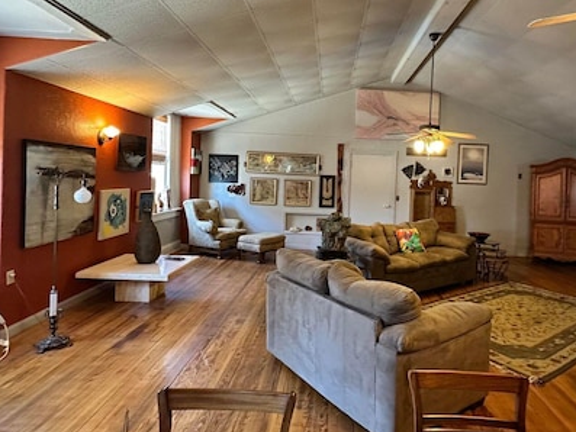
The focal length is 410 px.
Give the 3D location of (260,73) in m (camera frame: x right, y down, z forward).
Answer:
(-0.31, -1.78, 4.99)

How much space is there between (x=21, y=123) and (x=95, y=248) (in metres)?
1.79

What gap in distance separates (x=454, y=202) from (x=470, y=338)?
18.6 feet

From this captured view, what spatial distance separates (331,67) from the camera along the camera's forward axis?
5631 mm

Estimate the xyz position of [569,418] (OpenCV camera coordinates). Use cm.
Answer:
(178, 127, 241)

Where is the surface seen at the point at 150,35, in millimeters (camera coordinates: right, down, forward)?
(-1036, -1408, 3231)

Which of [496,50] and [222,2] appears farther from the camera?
[496,50]

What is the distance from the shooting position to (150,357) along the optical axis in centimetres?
345

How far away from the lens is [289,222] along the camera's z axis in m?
8.06

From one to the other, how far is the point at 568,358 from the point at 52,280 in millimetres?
4684

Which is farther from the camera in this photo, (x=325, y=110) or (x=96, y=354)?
(x=325, y=110)

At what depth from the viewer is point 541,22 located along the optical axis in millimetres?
1519

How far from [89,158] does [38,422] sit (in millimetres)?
2813

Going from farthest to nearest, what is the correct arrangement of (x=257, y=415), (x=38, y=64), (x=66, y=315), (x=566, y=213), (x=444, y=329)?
1. (x=566, y=213)
2. (x=66, y=315)
3. (x=38, y=64)
4. (x=257, y=415)
5. (x=444, y=329)

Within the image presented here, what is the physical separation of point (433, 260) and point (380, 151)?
10.4 ft

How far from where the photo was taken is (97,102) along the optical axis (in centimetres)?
482

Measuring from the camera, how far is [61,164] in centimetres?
420

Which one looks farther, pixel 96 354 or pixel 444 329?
pixel 96 354

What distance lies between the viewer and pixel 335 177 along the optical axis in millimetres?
7794

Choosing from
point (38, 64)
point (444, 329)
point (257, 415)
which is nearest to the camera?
point (444, 329)

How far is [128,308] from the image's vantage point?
4.69 m

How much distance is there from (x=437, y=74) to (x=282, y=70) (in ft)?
9.74

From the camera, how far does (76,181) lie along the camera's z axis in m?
4.49
